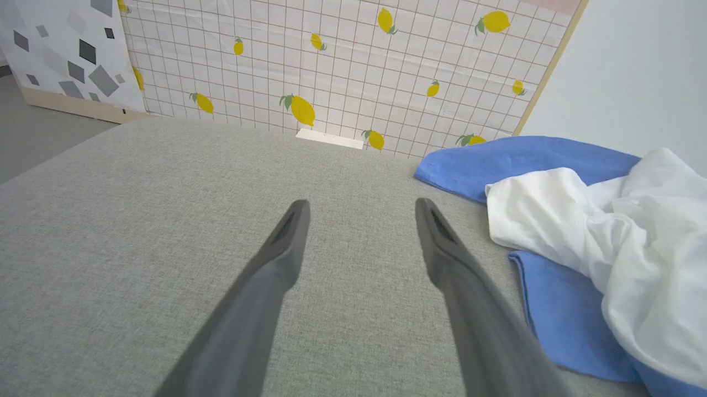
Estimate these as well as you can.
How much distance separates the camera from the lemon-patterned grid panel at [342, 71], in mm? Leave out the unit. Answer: 818
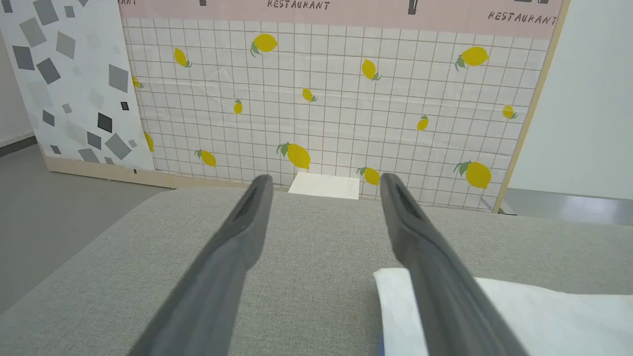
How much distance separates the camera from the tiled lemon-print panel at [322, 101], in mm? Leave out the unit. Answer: 866
